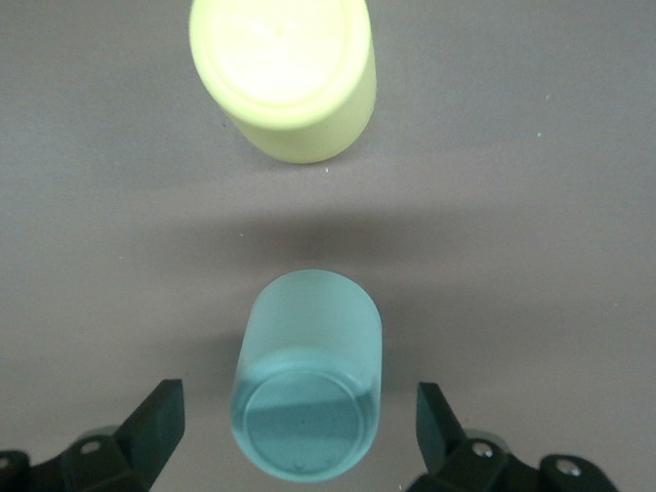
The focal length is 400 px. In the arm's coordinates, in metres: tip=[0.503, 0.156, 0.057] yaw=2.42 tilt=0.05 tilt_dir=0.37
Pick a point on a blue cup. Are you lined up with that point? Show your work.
Blue cup: pixel (305, 394)
Where the gripper would land: (304, 391)
Offset right in the picture ≈ 0.002 m
Offset up in the picture ≈ 0.010 m
Picture right, in the arm's axes = (cos(yaw), sin(yaw)) = (cos(2.42), sin(2.42)) = (-0.751, 0.661)
Picture up, in the arm's axes = (-sin(yaw), cos(yaw)) = (-0.661, -0.751)
Move = offset right · picture right + offset up · picture up = 0.002 · (-0.751, 0.661) + 0.010 · (-0.661, -0.751) = (-0.008, -0.006) m
New position = tip + move = (0.503, 0.156) + (-0.008, -0.006) = (0.495, 0.150) m
Length of the move = √((-0.008)² + (-0.006)²) = 0.010 m
Lined up (within 0.02 m)? 0.010 < 0.02, so yes
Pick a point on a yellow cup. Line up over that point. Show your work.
Yellow cup: pixel (288, 66)
Where the gripper would land: (304, 391)
Offset right in the picture ≈ -0.001 m
Offset up in the picture ≈ 0.121 m
Picture right, in the arm's axes = (cos(yaw), sin(yaw)) = (cos(2.42), sin(2.42)) = (-0.751, 0.661)
Picture up, in the arm's axes = (-sin(yaw), cos(yaw)) = (-0.661, -0.751)
Move = offset right · picture right + offset up · picture up = -0.001 · (-0.751, 0.661) + 0.121 · (-0.661, -0.751) = (-0.079, -0.092) m
New position = tip + move = (0.503, 0.156) + (-0.079, -0.092) = (0.424, 0.064) m
Length of the move = √((-0.079)² + (-0.092)²) = 0.121 m
Lined up to begin with (within 0.02 m)? 0.121 ≥ 0.02, so no
